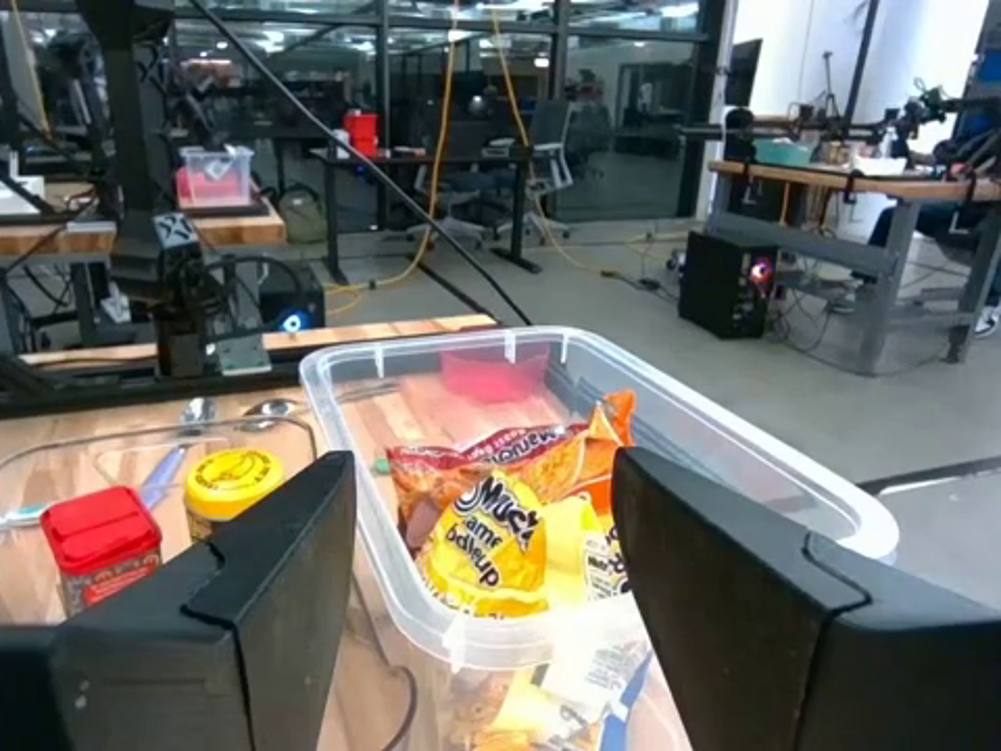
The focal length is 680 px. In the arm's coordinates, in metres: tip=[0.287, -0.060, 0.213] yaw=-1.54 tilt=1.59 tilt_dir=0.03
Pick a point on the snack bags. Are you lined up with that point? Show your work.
Snack bags: at (499, 530)
Spot straight below the gripper: below the picture
Error right in the picture: about 0.012 m
Error up in the picture: about 0.136 m
Picture right, in the arm's axes = (cos(yaw), sin(yaw)) = (cos(-1.54), sin(-1.54)) = (0.031, -1.000)
Picture up, in the arm's axes = (-sin(yaw), cos(yaw)) = (1.000, 0.031)
Move = error right * picture right + error up * picture up = 0.012 * (0.031, -1.000) + 0.136 * (1.000, 0.031) = (0.136, -0.008) m
Target = tip + move = (0.287, -0.060) + (0.136, -0.008) = (0.423, -0.068) m
Distance to move = sqrt(0.136^2 + (-0.008)^2) = 0.136 m
Lined up (within 0.02 m)? 0.136 >= 0.02, so no
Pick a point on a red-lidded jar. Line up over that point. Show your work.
Red-lidded jar: at (101, 537)
Spot straight below the gripper: below the picture
Error right in the picture: about -0.180 m
Error up in the picture: about 0.195 m
Picture right, in the arm's axes = (cos(yaw), sin(yaw)) = (cos(-1.54), sin(-1.54)) = (0.031, -1.000)
Picture up, in the arm's axes = (-sin(yaw), cos(yaw)) = (1.000, 0.031)
Move = error right * picture right + error up * picture up = -0.180 * (0.031, -1.000) + 0.195 * (1.000, 0.031) = (0.189, 0.186) m
Target = tip + move = (0.287, -0.060) + (0.189, 0.186) = (0.476, 0.126) m
Distance to move = sqrt(0.189^2 + 0.186^2) = 0.265 m
Lined up already (within 0.02 m)? 0.265 >= 0.02, so no
